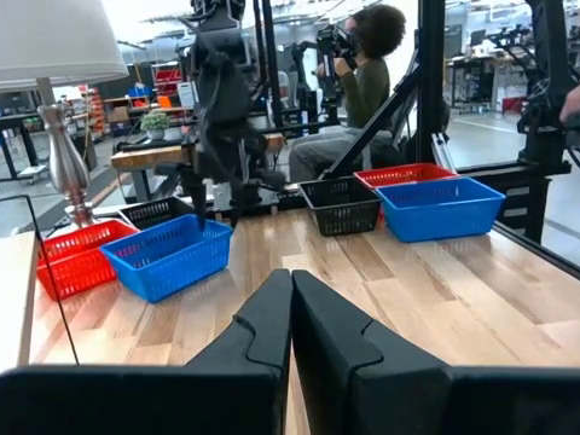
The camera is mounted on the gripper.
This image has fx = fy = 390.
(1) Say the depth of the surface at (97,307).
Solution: 0.490 m
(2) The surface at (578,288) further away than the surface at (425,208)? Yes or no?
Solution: no
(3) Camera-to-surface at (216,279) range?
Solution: 0.537 m
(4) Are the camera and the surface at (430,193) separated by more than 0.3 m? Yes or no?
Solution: yes
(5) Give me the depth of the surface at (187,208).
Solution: 0.700 m
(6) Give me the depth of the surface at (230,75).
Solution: 0.521 m
